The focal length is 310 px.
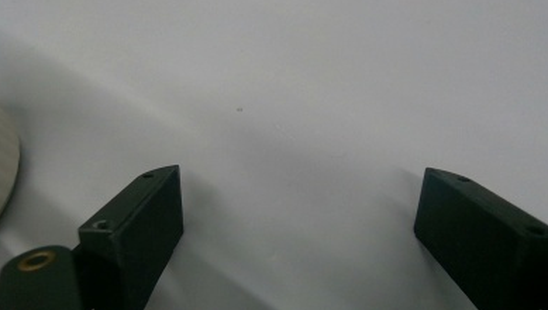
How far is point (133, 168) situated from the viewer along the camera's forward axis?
11.1 cm

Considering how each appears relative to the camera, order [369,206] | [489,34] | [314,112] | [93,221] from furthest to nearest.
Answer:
[489,34] → [314,112] → [369,206] → [93,221]

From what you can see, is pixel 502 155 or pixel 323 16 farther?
pixel 323 16

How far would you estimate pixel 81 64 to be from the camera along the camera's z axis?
5.39 inches

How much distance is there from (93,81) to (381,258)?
13.4 cm

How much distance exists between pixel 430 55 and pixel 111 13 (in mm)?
156

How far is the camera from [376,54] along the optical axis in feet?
0.460

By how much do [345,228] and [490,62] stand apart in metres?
0.106

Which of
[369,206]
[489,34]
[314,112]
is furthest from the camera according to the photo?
[489,34]

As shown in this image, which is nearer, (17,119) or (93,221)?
(93,221)

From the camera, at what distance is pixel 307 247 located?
0.097 metres

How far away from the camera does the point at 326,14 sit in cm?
15.4

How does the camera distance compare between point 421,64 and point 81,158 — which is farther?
point 421,64

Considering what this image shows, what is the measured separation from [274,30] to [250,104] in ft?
0.153

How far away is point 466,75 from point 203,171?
0.119m

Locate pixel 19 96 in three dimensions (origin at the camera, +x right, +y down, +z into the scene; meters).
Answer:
(-0.108, -0.025, 0.127)

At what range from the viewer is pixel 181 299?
3.50 inches

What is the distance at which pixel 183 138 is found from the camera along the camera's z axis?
0.117m

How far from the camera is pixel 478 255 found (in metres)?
0.066

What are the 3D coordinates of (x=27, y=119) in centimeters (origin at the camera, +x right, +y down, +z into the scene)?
(-10.0, -1.5, 12.2)

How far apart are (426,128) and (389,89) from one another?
0.89 inches

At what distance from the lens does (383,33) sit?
14.7 centimetres

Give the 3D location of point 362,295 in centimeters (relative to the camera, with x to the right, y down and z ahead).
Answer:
(2.6, 4.1, 9.0)
